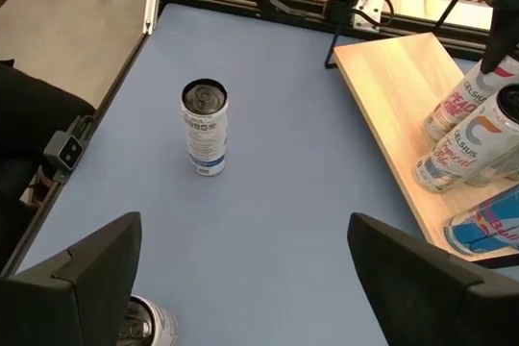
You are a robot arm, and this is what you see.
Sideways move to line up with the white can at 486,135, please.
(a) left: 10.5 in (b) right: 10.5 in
b
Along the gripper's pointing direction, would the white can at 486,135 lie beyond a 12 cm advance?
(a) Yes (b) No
a
